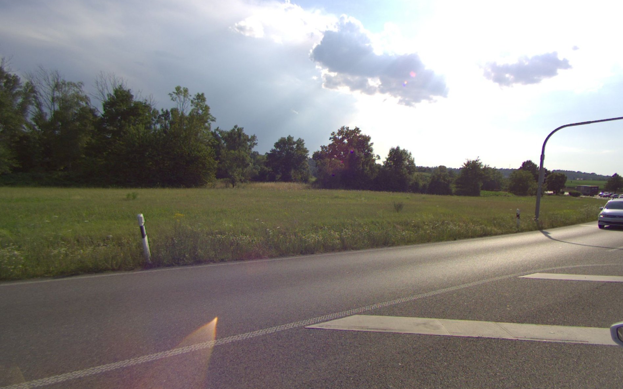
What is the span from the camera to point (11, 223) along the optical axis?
770cm

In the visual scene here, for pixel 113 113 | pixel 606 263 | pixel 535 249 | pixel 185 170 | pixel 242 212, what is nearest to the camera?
pixel 606 263

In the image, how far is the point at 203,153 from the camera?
4391 cm

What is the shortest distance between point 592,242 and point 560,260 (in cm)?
517

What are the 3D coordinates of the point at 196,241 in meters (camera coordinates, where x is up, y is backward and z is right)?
(-1.06, -7.66, -2.73)

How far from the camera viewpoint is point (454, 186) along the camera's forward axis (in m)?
79.2

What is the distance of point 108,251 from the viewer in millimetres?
6754

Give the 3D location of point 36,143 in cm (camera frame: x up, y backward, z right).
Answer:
(694, -4595, -3894)

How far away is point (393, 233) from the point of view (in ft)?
36.5

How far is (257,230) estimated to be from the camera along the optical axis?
932cm

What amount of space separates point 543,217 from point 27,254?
2242cm

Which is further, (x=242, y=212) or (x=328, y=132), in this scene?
(x=328, y=132)

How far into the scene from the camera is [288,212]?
12671mm

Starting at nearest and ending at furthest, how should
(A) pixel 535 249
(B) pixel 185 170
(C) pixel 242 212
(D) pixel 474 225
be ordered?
(A) pixel 535 249 < (C) pixel 242 212 < (D) pixel 474 225 < (B) pixel 185 170

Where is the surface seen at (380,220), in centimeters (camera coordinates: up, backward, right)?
(-98, -1268, 272)

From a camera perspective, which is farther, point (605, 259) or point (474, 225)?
point (474, 225)

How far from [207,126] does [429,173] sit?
1975 inches

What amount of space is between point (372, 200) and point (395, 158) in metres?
49.3

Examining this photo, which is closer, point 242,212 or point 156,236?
point 156,236

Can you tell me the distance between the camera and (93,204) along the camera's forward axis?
459 inches

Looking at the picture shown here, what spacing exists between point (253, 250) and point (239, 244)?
1.33 feet

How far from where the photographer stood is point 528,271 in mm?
6647

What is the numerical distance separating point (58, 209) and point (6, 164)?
46.7m
